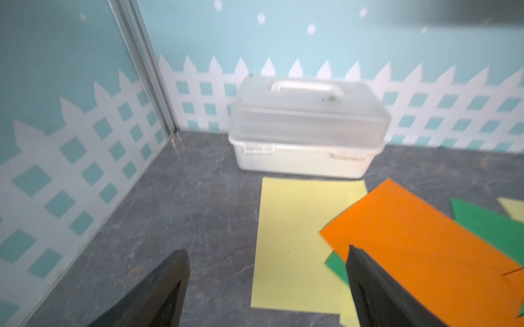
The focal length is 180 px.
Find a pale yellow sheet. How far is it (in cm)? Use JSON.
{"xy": [295, 283], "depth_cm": 22.9}
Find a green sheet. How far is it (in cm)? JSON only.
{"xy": [468, 215], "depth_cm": 29.6}
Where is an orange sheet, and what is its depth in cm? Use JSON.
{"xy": [444, 265], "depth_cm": 24.3}
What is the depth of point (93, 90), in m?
0.31
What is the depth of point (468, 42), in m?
0.33
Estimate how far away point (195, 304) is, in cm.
21.5
